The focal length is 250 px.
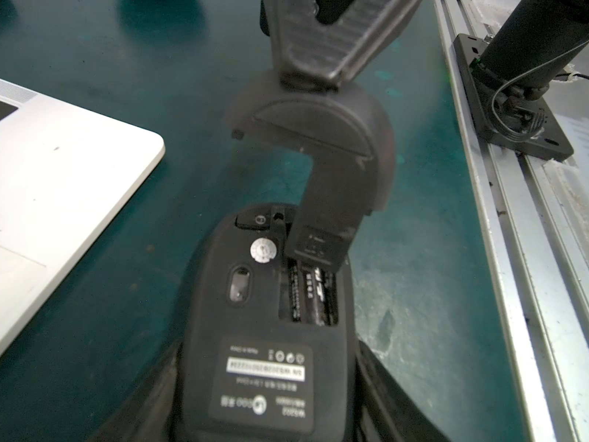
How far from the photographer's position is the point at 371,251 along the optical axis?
0.14 meters

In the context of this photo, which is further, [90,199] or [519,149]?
[519,149]

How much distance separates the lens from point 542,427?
0.12m

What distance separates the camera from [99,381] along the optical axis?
0.08 meters

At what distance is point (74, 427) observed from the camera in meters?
0.08

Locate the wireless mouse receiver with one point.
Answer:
(258, 221)

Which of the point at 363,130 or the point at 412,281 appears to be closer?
the point at 363,130

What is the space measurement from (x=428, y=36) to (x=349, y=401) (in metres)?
0.41

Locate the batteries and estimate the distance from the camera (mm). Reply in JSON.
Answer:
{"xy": [310, 294], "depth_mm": 87}

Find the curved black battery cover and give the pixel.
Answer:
(333, 153)

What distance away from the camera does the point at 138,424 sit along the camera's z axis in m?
0.06

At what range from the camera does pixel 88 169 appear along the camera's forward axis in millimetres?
119

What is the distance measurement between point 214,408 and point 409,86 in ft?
0.94

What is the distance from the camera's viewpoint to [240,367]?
0.07m

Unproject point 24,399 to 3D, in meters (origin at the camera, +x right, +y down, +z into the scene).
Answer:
(-0.092, 0.057, 0.076)

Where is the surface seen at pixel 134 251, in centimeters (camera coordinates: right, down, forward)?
(-7.6, 1.3, 11.0)

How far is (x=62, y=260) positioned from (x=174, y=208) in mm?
51

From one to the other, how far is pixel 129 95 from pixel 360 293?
195 millimetres

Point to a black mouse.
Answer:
(264, 306)

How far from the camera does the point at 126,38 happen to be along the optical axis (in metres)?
0.20

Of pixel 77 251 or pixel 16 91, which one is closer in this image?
pixel 77 251
